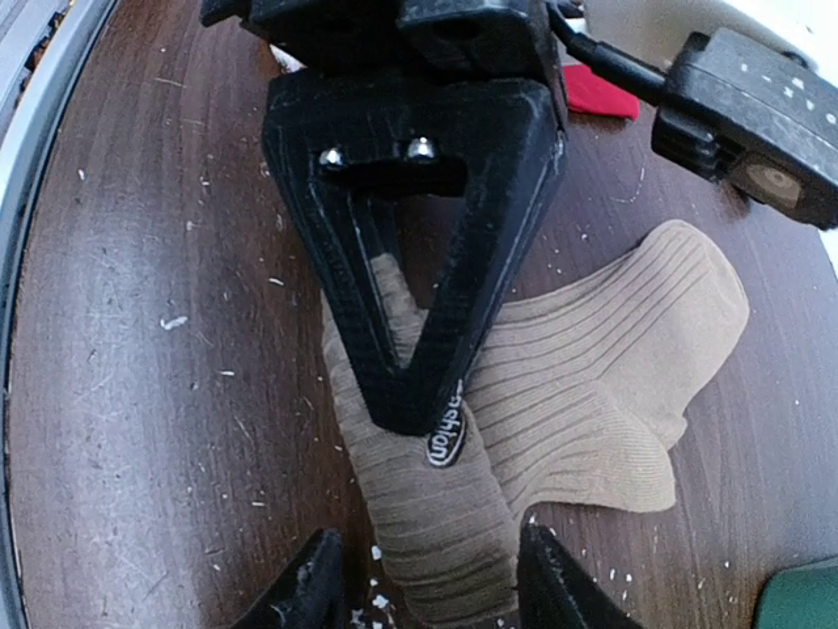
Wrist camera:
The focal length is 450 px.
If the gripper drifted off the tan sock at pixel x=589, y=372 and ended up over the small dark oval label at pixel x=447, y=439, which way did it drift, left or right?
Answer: left
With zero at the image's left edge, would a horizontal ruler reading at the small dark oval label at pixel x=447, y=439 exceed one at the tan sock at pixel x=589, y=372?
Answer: no
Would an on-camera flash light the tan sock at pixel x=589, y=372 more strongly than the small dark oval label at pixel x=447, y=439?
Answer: no
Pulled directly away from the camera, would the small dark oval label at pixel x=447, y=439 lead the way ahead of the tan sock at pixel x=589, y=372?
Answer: no
